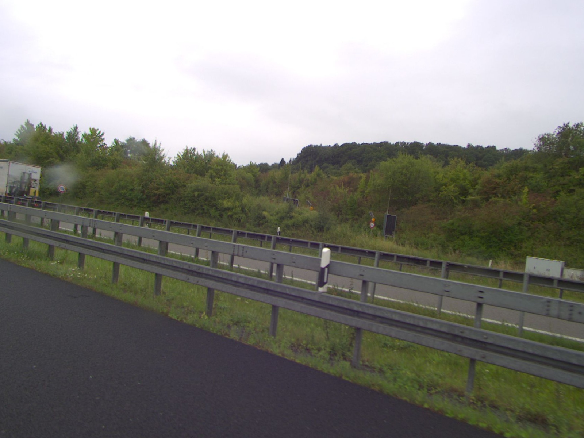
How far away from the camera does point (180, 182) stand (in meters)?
31.3

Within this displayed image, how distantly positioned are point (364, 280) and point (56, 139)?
53717 millimetres

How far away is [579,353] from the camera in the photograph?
19.3 ft

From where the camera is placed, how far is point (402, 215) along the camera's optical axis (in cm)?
5119

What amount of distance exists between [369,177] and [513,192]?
25557 millimetres

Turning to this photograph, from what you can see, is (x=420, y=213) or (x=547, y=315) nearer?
(x=547, y=315)

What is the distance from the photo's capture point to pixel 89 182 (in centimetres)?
3836

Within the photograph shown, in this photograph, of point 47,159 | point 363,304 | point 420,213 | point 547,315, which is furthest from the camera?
point 47,159

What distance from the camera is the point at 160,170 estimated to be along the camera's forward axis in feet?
109

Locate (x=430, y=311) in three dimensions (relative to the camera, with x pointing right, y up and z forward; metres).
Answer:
(2.71, -1.75, 7.12)

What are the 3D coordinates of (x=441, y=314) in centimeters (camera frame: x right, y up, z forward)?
(286, -177, 699)

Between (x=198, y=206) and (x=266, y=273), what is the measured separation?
20506 mm

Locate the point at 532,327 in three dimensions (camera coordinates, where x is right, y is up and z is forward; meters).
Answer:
(5.01, -2.18, 7.64)

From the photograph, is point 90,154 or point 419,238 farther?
point 90,154

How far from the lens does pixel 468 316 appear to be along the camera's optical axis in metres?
6.82

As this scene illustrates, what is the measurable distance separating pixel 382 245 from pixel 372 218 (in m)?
22.0

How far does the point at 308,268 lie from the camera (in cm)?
495

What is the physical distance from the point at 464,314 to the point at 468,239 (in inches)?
1359

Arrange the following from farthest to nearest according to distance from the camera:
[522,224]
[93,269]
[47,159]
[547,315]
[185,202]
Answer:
[47,159] > [522,224] > [185,202] > [93,269] > [547,315]

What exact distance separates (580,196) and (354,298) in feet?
127

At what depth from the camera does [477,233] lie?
1518 inches

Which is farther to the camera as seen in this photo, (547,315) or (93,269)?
(93,269)

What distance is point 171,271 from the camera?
600 cm
